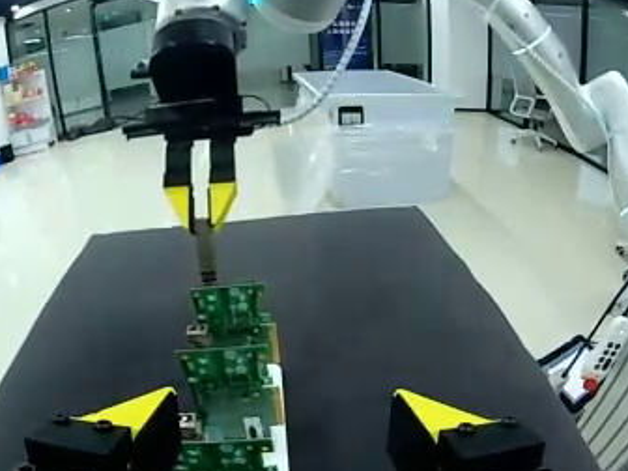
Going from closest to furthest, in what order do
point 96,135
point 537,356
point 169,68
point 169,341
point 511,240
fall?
point 169,68, point 169,341, point 537,356, point 511,240, point 96,135

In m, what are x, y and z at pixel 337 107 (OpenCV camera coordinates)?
(0.146, -0.780, 2.312)

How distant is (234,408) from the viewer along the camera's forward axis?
286mm

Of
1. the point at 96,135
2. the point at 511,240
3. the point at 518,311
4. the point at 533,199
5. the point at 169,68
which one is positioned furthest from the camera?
the point at 96,135

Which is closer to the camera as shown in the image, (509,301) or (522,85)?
(509,301)

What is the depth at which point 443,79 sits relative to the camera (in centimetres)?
505.1

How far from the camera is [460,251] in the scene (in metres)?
2.195

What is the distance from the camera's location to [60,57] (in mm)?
4582

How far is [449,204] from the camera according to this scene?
277.9 centimetres

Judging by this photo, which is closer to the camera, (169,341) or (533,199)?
(169,341)

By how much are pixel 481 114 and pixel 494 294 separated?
4.903m

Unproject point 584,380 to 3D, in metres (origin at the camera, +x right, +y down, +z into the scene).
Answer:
(0.518, 0.268, 0.582)

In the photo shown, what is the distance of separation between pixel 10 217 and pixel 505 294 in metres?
3.918

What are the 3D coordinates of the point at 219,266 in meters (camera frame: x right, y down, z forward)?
(-0.155, 0.050, 0.633)

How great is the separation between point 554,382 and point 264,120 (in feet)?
2.469

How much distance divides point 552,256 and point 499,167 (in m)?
1.674

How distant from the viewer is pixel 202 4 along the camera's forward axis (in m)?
0.303

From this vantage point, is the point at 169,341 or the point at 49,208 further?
the point at 49,208

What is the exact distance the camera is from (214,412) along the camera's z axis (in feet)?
0.934

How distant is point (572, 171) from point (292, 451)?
440.2 centimetres

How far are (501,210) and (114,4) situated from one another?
5635 millimetres

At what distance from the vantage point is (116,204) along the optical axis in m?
2.869

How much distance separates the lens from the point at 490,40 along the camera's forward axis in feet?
15.956
